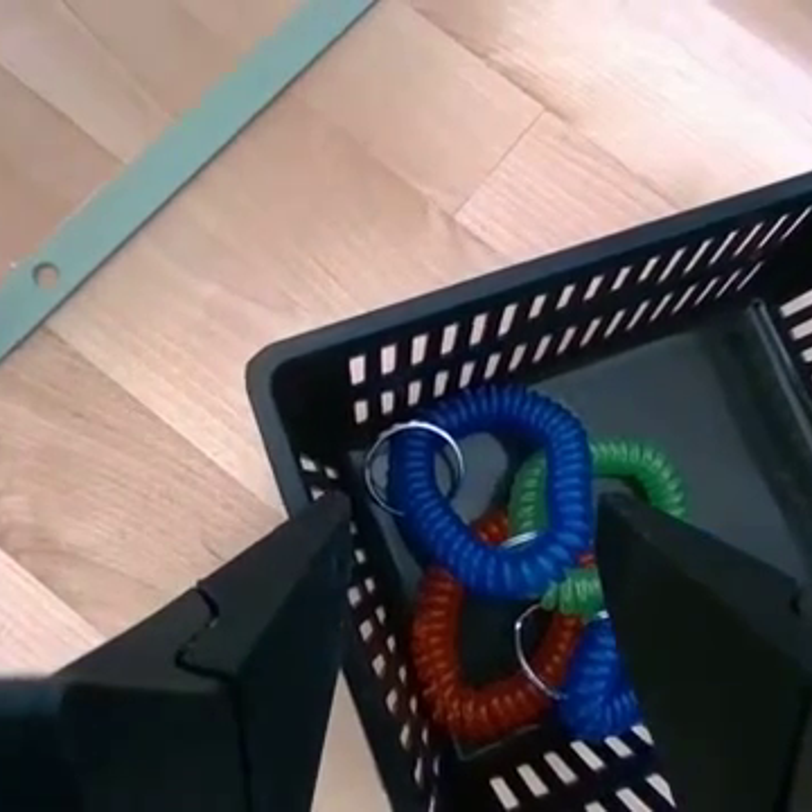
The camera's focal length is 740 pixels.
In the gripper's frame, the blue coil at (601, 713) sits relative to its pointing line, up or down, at 0.063 meters down.
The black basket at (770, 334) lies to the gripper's right.
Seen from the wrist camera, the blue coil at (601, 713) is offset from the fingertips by 0.030 meters right.
